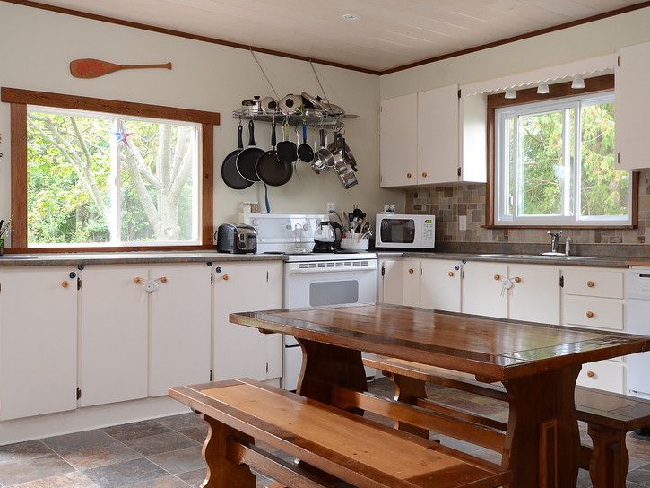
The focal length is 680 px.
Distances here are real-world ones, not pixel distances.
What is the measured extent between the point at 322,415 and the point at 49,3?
3.08 m

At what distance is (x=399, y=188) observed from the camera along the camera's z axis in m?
5.76

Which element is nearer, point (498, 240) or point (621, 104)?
point (621, 104)

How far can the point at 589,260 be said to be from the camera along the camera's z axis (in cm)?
381

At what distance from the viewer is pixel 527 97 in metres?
4.87

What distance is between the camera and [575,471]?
7.61 feet

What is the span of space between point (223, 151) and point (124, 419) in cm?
195

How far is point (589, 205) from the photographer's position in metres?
4.55

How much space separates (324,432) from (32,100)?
9.54 feet

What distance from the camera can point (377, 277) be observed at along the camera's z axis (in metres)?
4.89

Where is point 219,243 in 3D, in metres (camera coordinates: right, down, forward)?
(-0.72, 0.00, 4.64)

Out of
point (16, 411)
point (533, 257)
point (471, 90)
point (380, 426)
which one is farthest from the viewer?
point (471, 90)

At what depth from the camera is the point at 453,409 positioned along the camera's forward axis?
2922mm

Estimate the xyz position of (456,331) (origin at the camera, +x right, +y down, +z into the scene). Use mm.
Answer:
(471, 312, 2420)

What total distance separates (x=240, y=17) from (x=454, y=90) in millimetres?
1672

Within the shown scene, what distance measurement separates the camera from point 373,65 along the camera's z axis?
219 inches

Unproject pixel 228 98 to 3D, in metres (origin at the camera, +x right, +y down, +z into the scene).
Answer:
(-0.69, -1.04, 4.85)

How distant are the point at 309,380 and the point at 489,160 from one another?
2813 mm

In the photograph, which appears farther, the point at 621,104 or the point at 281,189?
the point at 281,189

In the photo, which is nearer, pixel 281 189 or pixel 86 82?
pixel 86 82

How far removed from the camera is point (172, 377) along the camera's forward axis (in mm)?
4010

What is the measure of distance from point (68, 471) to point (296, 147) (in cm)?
282

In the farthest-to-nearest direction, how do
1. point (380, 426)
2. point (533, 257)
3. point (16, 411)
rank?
point (533, 257) → point (16, 411) → point (380, 426)
